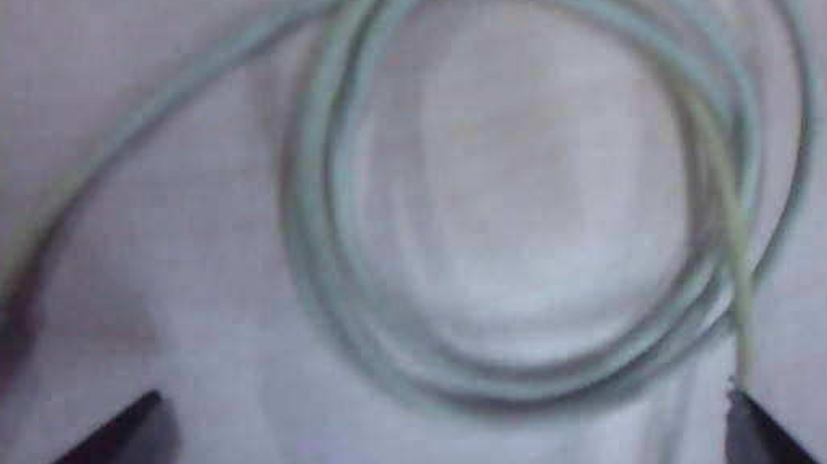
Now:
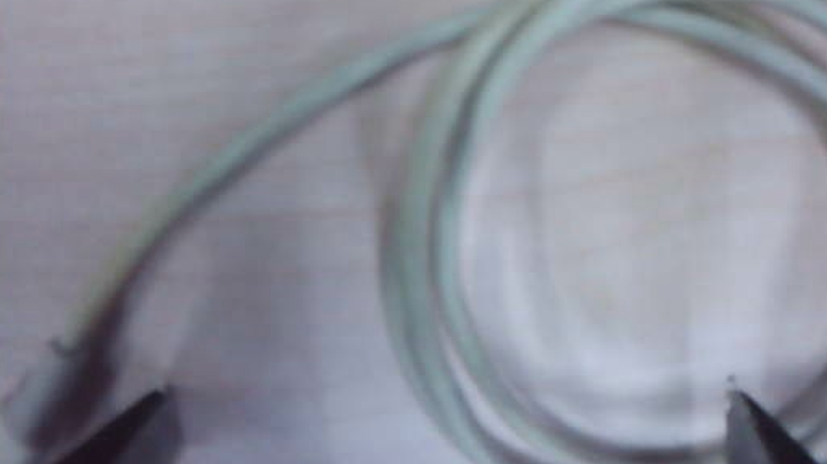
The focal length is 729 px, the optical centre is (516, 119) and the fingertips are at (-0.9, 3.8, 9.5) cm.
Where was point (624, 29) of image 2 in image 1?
out of view
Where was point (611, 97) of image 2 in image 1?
[475, 51]
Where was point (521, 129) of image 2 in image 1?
[400, 85]
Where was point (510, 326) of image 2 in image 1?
[404, 266]
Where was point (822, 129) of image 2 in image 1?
[656, 73]
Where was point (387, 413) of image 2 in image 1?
[296, 352]
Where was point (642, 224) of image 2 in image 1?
[511, 165]
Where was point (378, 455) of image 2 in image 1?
[290, 391]
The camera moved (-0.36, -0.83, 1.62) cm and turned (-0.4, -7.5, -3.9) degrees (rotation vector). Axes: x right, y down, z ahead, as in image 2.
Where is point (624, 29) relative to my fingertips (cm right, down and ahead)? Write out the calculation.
In image 1: out of view, so can't triangulate
Depth by eye ≈ 10.0 cm
Right of the camera = (x - centre x) · depth / focal length = (624 - 516) · 10.0 / 729 = 1.5 cm
Down from the camera = (y - centre y) · depth / focal length = (29 - 119) · 10.0 / 729 = -1.2 cm
Offset = (right, down, depth) - fingertips = (1.5, -1.2, 10.0) - (-0.9, 3.8, 9.5) = (2.4, -5.0, 0.5) cm
Between the fingers? no
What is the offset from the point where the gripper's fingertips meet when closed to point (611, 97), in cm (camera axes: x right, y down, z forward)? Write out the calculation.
In image 1: (475, 51)
Lens distortion: small
Corrected for the turn = (475, 51) rotated by (0.4, 7.5, 3.9) degrees = (575, 46)
Disparity in y = 46 - 97 = -51 px
Pixels from centre = 46 - 119 = -73 px
Depth = (focal length · move down - pixels from centre · move ahead) / disparity = (729 · (-0.83) - (-73) · 1.62) / (-51) = (-605.07 - (-118.26)) / (-51) = -486.81 / (-51) = 9.5 cm
Right of the camera = (x - centre x) · depth / focal length = (611 - 516) · 9.5 / 729 = 1.2 cm
Down from the camera = (y - centre y) · depth / focal length = (97 - 119) · 9.5 / 729 = -0.3 cm
Offset = (right, down, depth) - fingertips = (1.2, -0.3, 9.5) - (-0.9, 3.8, 9.5) = (2.1, -4.1, 0.0) cm
Between the fingers? no
